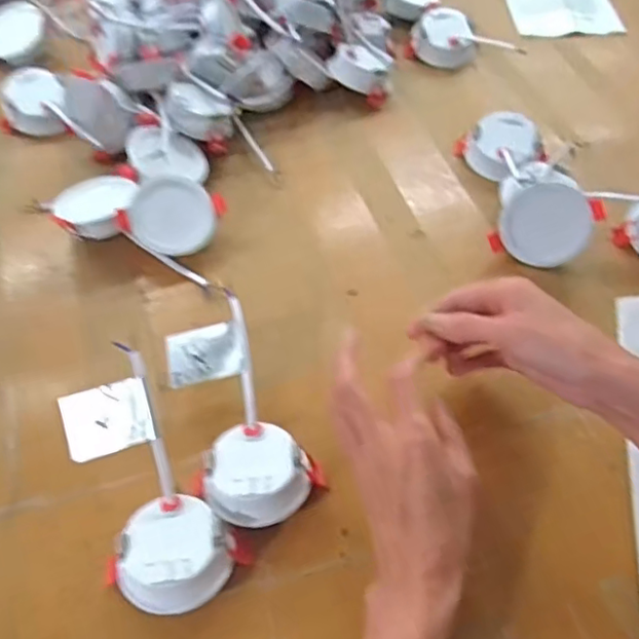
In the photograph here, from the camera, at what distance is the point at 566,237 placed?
0.517m

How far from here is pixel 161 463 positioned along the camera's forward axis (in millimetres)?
389

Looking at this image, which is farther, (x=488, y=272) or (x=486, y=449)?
(x=488, y=272)

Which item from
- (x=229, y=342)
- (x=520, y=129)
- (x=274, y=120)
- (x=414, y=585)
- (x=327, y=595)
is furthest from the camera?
(x=274, y=120)

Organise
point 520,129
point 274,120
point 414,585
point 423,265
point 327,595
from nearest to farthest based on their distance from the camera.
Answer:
point 414,585 < point 327,595 < point 423,265 < point 520,129 < point 274,120

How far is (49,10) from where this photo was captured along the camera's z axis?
0.772 m

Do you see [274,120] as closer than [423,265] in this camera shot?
No

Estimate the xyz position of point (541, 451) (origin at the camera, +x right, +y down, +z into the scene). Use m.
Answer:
(0.161, 0.095, 0.444)

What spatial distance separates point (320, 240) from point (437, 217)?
11.4 cm

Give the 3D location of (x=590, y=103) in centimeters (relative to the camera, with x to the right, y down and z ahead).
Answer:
(30.3, -24.2, 68.8)

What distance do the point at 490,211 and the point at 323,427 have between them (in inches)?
10.43

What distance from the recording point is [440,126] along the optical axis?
0.657 metres

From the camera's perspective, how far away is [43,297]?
525 mm

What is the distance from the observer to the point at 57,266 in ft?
1.773

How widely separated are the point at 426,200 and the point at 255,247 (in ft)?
0.564

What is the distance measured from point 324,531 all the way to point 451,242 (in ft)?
0.905

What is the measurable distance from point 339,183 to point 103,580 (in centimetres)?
40.1

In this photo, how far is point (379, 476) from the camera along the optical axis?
1.199 feet

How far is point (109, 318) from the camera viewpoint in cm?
51.4

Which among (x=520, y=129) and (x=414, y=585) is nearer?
(x=414, y=585)

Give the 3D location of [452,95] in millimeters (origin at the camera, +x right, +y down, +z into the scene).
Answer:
(150, -253, 693)

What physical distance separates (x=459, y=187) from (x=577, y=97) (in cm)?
22.1

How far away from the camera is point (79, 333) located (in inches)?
19.97
